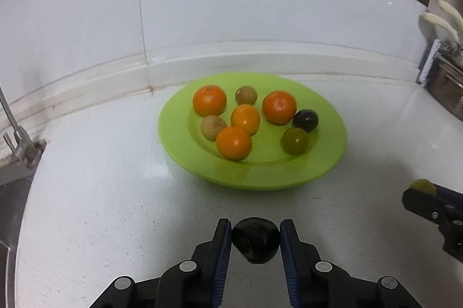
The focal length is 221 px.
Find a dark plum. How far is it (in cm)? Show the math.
Location: (305, 120)
Endpoints: (294, 114), (317, 125)
Span in the image = sqrt((317 - 294)^2 + (125 - 114)^2) = 25 px
Physical span ≈ 2.8 cm
Depth = focal length * physical span / span in the image = 221 * 2.8 / 25 = 24.8 cm
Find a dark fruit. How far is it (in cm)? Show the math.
Location: (256, 244)
Endpoints: (241, 253), (274, 223)
Span in the image = sqrt((274 - 241)^2 + (253 - 223)^2) = 45 px
Physical span ≈ 2.4 cm
Depth = focal length * physical span / span in the image = 221 * 2.4 / 45 = 11.8 cm
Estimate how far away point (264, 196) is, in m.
0.197
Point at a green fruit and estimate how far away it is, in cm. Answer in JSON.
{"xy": [294, 140], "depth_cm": 21.5}
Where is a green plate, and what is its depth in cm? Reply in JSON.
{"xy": [326, 156], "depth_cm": 21.5}
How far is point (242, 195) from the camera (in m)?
0.196
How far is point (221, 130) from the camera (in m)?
0.207
